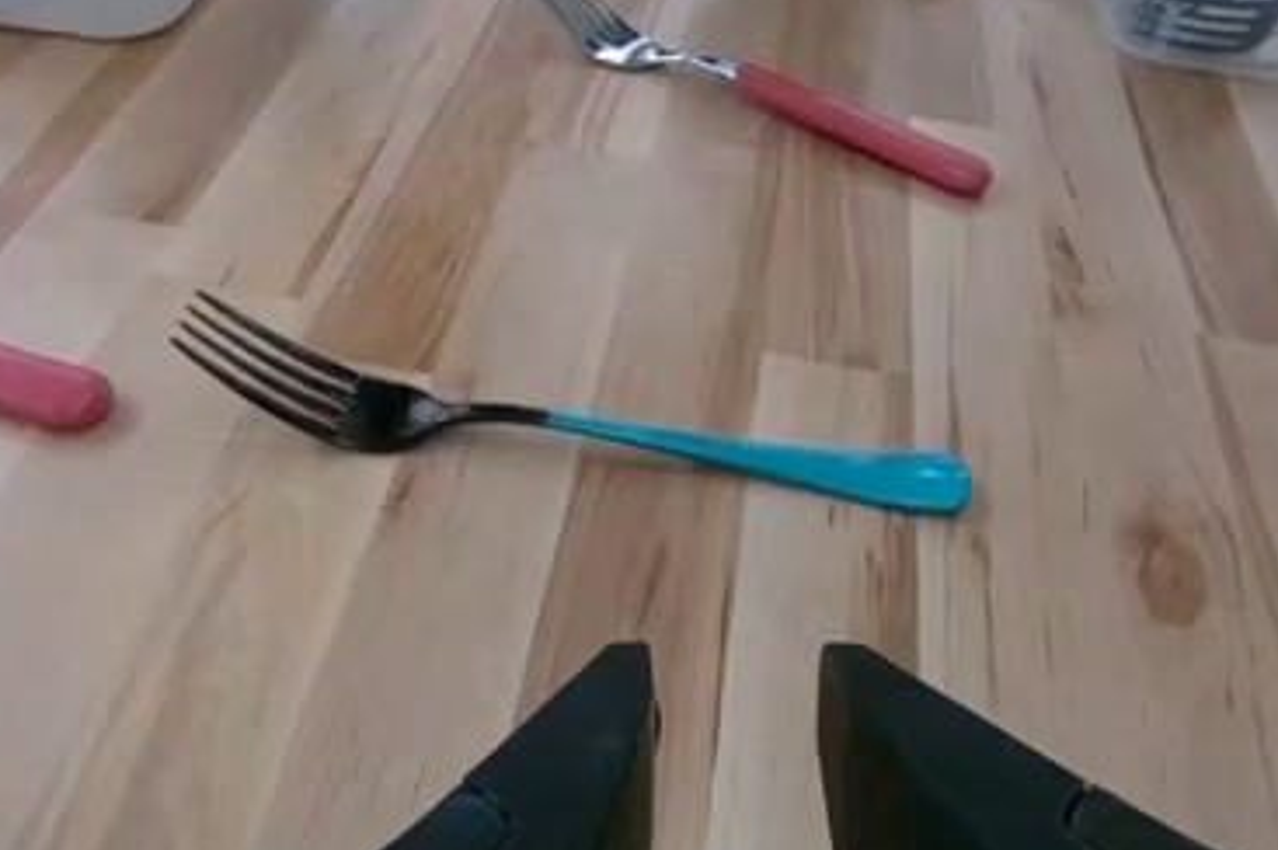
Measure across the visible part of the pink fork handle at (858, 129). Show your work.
True size ≈ 9.7 cm
Opposite edges: (736, 76), (985, 184)
Size in pixels = √((985 - 736)² + (184 - 76)²) = 271 px
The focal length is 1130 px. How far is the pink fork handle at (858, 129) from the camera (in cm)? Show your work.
Distance from the camera = focal length × true size / size in pixels = 1130 × 9.7 / 271 = 40.4 cm
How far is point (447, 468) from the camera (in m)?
0.28
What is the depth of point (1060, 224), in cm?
37.8
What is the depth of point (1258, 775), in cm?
24.6
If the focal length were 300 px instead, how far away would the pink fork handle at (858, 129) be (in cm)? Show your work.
Distance from the camera = focal length × true size / size in pixels = 300 × 9.7 / 271 = 10.7 cm
